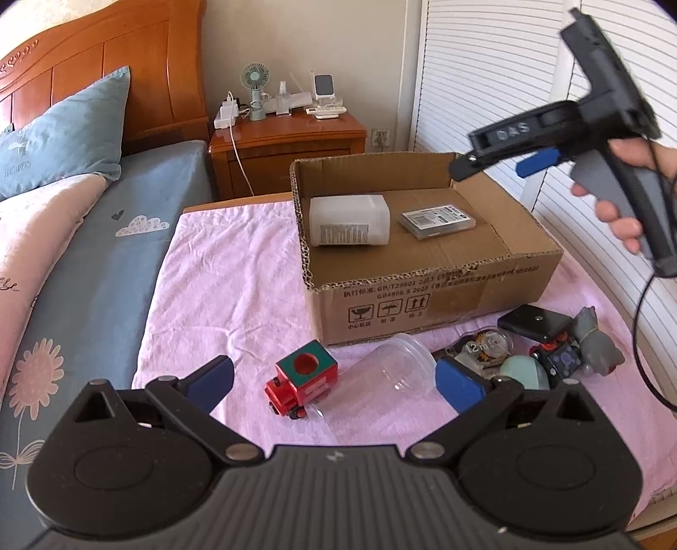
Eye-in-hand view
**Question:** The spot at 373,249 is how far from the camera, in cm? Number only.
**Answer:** 33.4

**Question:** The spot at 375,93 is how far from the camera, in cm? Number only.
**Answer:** 113.1

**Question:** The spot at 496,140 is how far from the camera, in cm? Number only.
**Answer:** 16.5

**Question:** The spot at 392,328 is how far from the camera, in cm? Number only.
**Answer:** 26.7

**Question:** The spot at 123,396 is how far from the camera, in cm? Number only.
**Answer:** 7.7

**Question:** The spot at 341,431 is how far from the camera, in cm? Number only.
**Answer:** 21.9

